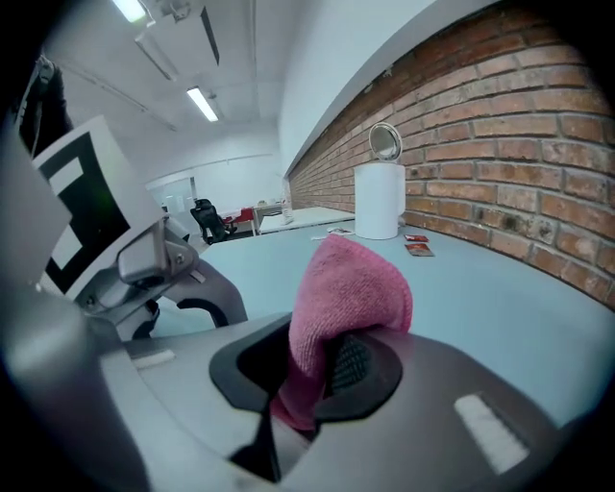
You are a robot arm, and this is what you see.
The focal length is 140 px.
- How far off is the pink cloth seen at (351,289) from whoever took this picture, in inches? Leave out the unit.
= 3.1
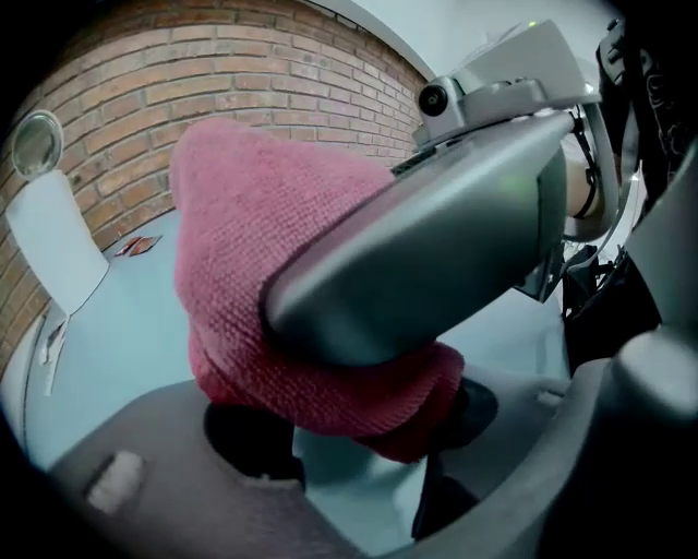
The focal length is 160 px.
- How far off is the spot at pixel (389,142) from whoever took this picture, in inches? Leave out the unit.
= 31.8
